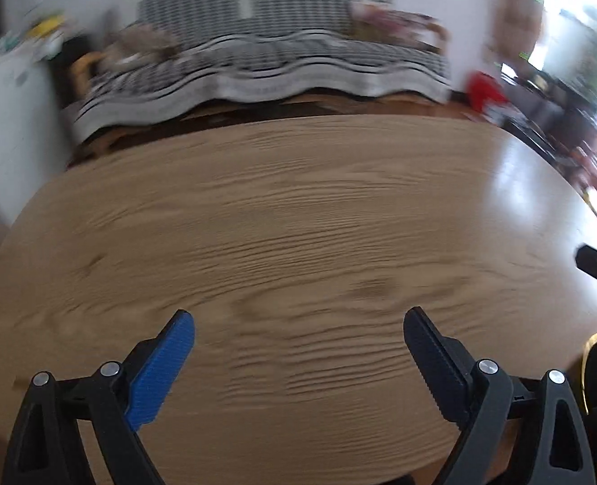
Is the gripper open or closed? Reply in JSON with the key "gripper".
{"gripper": "open"}
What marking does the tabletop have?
The tabletop has a wavy brown wood grain.
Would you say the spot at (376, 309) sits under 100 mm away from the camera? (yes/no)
No.
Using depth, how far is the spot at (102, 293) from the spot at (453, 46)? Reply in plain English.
Roughly 2524 mm in a straight line.
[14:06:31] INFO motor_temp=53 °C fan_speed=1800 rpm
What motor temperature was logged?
53 °C
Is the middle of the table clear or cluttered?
Clear
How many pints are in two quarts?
There are four pints in two quarts.
